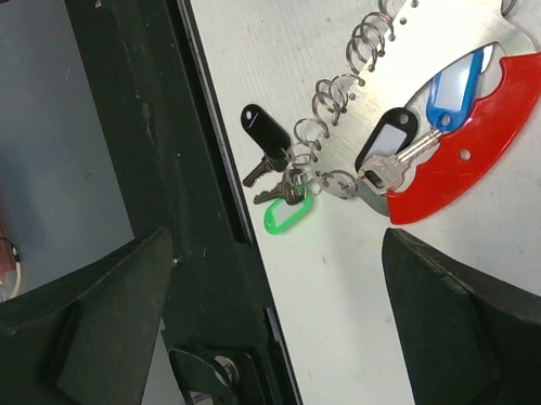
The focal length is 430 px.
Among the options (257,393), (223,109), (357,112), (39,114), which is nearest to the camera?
(357,112)

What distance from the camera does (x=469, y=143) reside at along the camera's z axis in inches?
8.52

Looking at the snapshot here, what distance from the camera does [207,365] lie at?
38.6 cm

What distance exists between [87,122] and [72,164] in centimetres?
6.2

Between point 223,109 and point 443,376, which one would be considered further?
point 223,109

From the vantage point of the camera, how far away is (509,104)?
201mm

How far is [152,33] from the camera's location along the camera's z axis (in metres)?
0.349

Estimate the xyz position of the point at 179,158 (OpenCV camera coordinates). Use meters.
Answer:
(-0.077, -0.037, 0.364)

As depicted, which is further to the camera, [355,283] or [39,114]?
[39,114]

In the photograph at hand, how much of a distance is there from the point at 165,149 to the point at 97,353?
0.297 meters

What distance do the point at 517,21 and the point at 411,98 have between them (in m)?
0.062

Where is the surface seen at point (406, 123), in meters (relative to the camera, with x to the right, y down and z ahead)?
(0.077, -0.045, 0.238)

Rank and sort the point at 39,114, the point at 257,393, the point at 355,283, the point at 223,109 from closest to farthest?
the point at 355,283
the point at 223,109
the point at 257,393
the point at 39,114

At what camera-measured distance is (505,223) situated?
22.0cm

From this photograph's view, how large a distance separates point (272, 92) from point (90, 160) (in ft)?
0.817

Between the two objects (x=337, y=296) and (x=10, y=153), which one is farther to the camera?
(x=10, y=153)

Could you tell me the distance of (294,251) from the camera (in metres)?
0.312

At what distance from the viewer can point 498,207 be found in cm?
22.1

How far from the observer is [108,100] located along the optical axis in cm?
40.5

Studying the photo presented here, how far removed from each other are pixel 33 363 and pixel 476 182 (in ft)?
0.700

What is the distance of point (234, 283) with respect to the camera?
1.182ft

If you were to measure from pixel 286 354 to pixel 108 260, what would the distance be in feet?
0.861

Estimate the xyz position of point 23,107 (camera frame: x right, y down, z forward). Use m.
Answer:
(-0.297, -0.114, 0.513)
